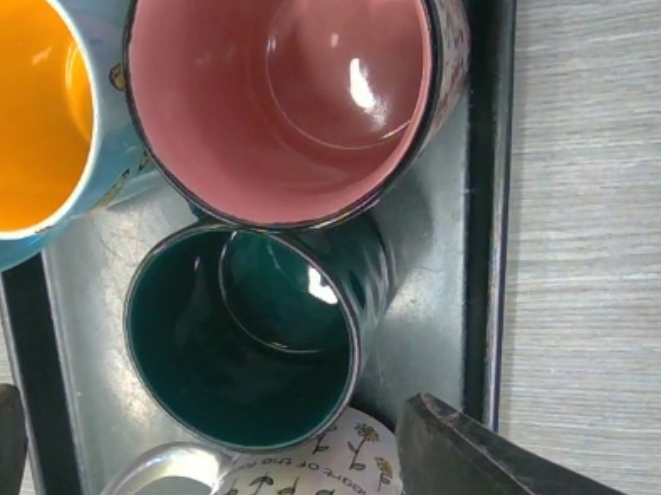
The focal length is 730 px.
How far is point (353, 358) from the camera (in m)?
0.24
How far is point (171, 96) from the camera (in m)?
0.22
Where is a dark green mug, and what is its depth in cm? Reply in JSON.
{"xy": [255, 306], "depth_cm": 33.8}
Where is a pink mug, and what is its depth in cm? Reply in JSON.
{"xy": [299, 34], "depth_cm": 28.7}
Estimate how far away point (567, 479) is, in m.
0.10
